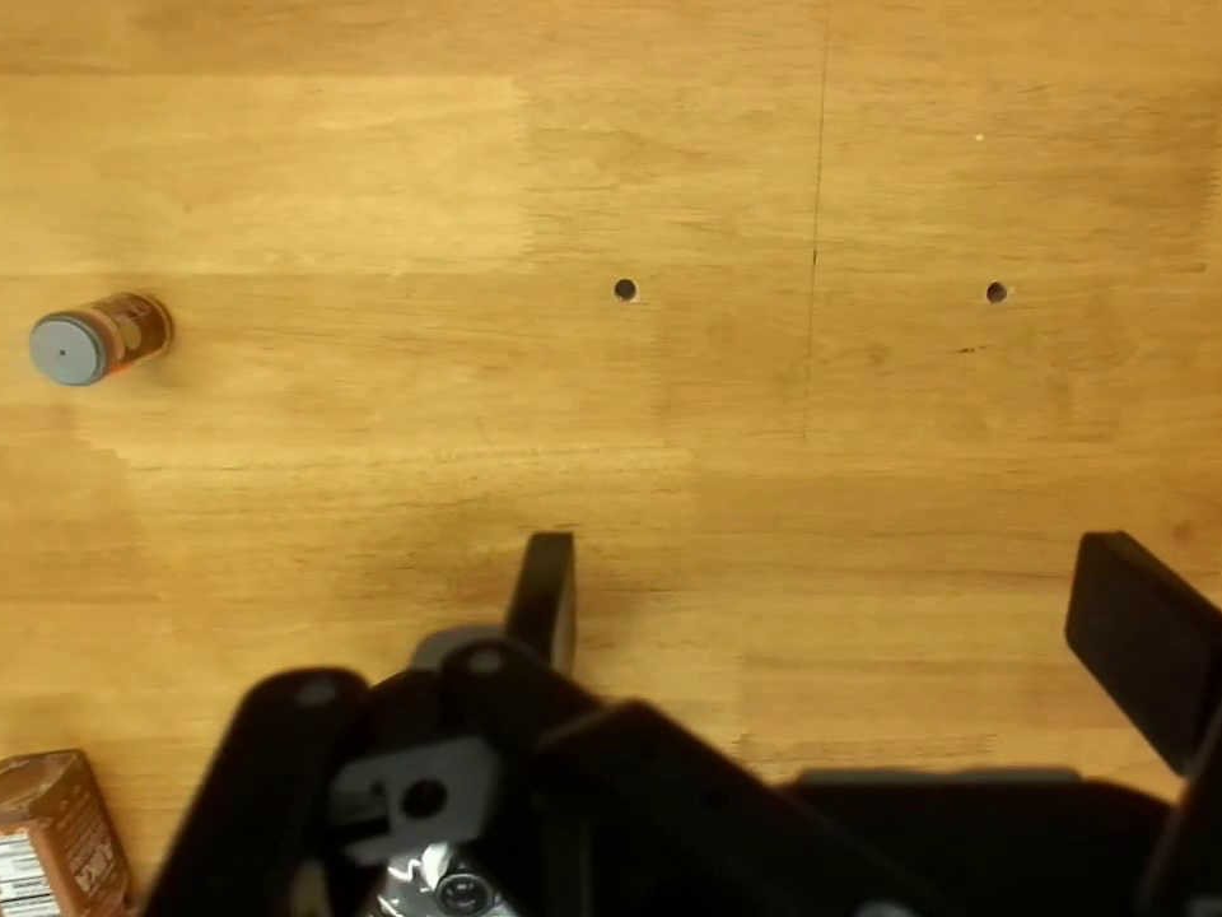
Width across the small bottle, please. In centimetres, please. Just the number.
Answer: 2.8
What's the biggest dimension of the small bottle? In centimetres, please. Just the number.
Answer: 5.7
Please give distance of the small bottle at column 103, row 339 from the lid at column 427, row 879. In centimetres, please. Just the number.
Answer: 25.4
